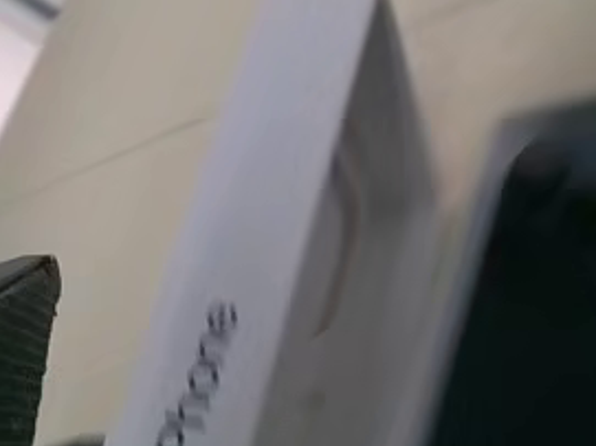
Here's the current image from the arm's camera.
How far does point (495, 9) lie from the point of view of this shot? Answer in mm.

Roughly 291 mm.

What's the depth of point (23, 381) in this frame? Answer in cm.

Roughly 8.7 cm.

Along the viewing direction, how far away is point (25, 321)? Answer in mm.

Roughly 88 mm.

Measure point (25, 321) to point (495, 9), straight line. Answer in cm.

Roughly 23.8 cm.

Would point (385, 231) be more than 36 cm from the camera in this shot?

Nope.

